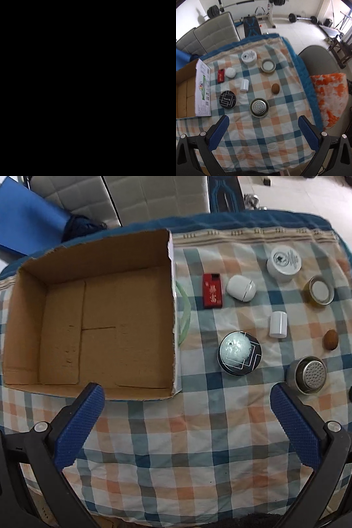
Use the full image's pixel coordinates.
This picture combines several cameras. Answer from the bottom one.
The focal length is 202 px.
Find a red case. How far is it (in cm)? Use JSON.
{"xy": [212, 295], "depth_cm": 37.6}
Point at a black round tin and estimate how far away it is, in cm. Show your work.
Position in the image: (239, 352)
Edge pixels: (234, 375), (245, 332)
Size in pixels = sqrt((245 - 234)^2 + (375 - 332)^2) = 44 px
Physical size: about 7.6 cm
Distance = focal length * physical size / size in pixels = 202 * 7.6 / 44 = 34.9 cm
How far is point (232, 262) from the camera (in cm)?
39.2
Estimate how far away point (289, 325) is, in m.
0.354
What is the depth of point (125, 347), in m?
0.364
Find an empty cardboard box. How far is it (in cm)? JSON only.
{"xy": [94, 318], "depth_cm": 38.3}
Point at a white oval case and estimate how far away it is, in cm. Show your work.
Position in the image: (240, 288)
Edge pixels: (227, 282), (255, 294)
Size in pixels = sqrt((255 - 227)^2 + (294 - 282)^2) = 30 px
Physical size: about 5.8 cm
Distance = focal length * physical size / size in pixels = 202 * 5.8 / 30 = 39.1 cm
